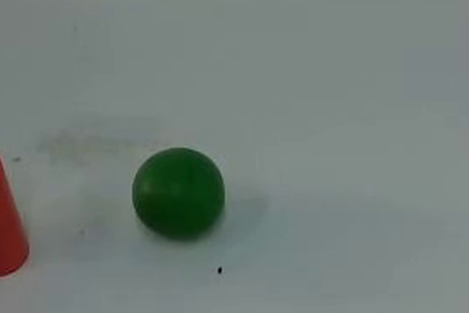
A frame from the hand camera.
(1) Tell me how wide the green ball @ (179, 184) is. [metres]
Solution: Somewhere near 0.043 metres.
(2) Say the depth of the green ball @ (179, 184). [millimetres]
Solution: It's 489 millimetres away.
